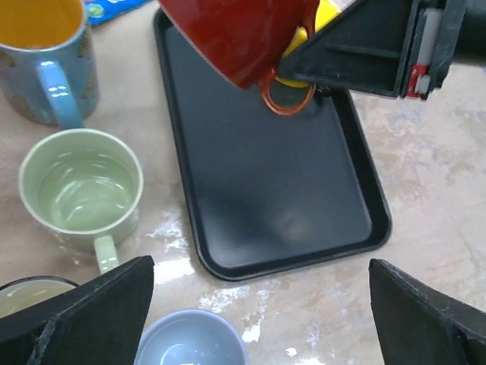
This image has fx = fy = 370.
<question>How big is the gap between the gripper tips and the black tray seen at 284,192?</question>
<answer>0.296 meters</answer>
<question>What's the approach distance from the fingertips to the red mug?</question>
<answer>0.130 meters</answer>
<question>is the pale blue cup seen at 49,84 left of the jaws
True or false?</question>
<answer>true</answer>
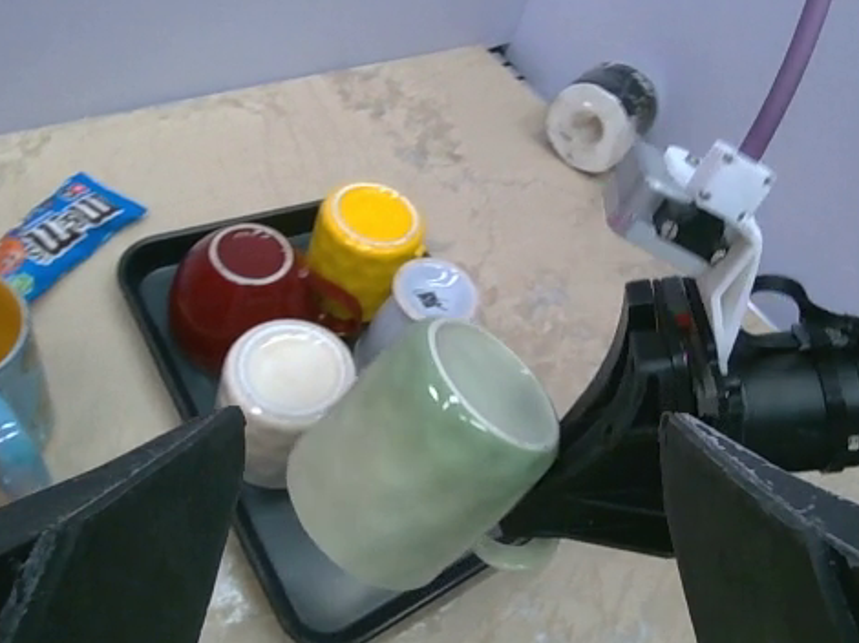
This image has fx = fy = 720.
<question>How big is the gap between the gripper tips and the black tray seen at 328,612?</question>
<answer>0.359 meters</answer>
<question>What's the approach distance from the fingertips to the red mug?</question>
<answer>0.262 meters</answer>
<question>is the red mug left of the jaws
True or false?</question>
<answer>true</answer>
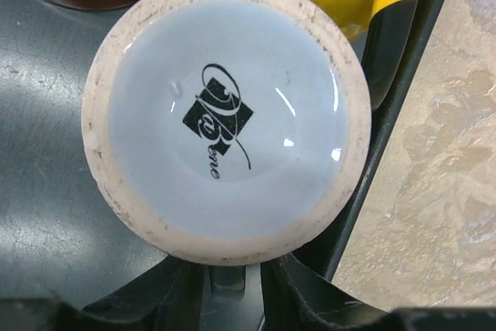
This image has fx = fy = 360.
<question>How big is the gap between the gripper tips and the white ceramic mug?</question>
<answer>0.075 meters</answer>
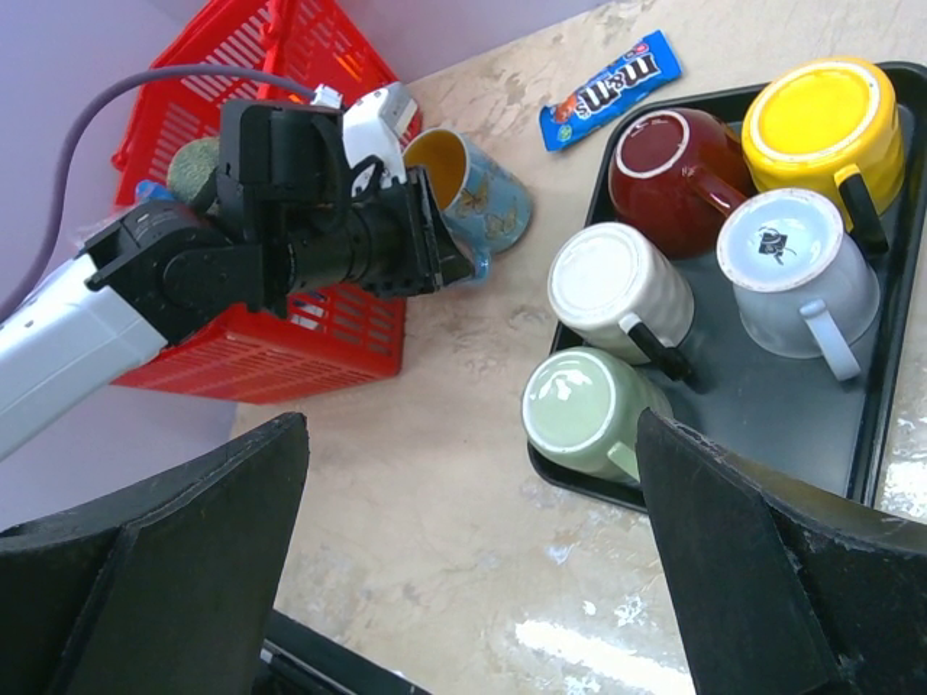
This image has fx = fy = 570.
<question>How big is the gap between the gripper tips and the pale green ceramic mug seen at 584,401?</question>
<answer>0.241 meters</answer>
